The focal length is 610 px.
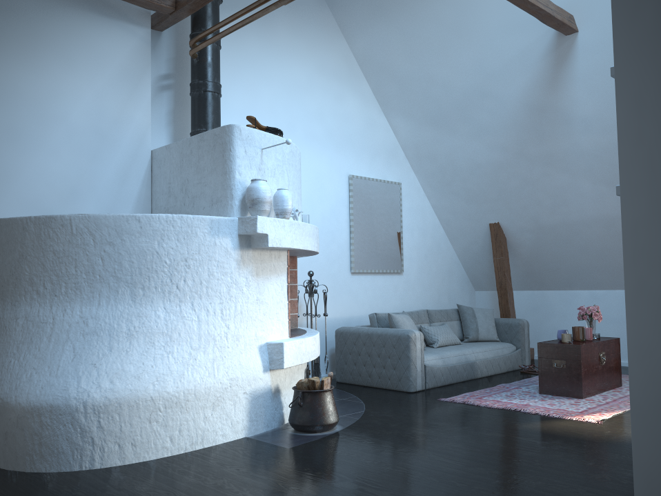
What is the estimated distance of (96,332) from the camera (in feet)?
13.1

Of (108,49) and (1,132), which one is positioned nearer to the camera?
(1,132)

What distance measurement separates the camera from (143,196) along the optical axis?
17.6 feet

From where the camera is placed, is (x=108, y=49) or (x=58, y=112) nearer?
(x=58, y=112)

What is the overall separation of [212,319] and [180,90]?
262 centimetres

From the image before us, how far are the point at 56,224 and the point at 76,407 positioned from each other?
126 centimetres

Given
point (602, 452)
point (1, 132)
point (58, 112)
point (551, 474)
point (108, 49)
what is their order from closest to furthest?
point (551, 474), point (602, 452), point (1, 132), point (58, 112), point (108, 49)

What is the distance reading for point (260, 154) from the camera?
4.80 meters

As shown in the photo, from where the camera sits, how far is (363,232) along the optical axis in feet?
24.7

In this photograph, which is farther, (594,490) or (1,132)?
(1,132)

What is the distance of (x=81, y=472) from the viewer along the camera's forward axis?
3.62 m

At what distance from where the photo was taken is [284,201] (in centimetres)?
473

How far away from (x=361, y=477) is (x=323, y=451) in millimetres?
597

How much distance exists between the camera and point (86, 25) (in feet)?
16.7

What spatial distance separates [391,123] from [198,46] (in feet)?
10.9

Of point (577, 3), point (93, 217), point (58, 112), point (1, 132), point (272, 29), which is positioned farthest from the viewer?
point (272, 29)

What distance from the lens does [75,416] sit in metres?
3.66

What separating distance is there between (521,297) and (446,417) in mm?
4195

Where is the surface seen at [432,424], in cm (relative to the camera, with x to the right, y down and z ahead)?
(78, 135, 467)

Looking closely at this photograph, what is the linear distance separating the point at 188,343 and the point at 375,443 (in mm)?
1440

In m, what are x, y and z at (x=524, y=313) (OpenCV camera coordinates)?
(2.73, 0.93, 8.64)

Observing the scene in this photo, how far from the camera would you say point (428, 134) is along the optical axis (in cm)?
779

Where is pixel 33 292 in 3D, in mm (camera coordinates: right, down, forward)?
(-2023, 301, 4166)
